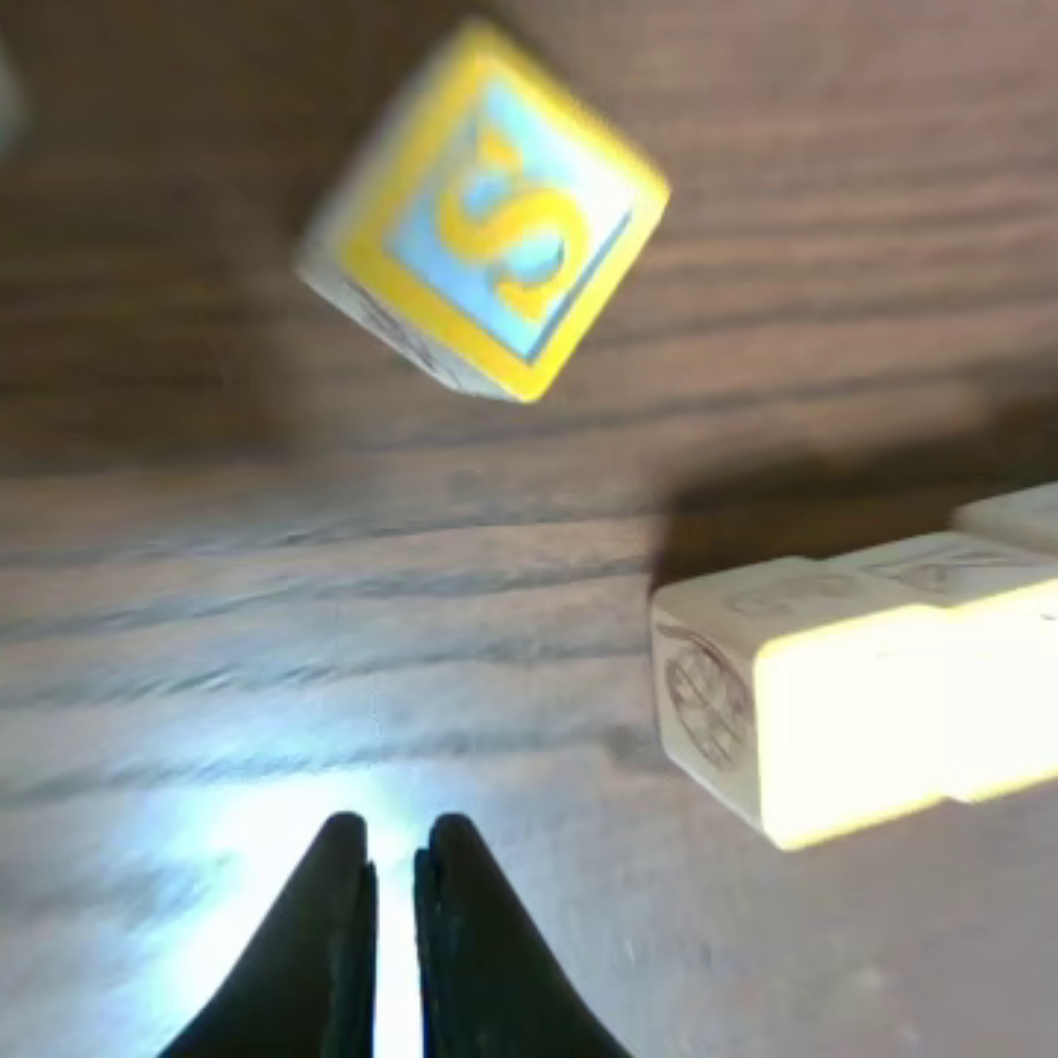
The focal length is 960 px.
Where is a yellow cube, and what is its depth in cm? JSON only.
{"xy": [797, 650], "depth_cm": 12.7}
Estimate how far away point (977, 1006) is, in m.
0.19
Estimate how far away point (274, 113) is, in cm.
12.7
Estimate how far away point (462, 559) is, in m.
0.15
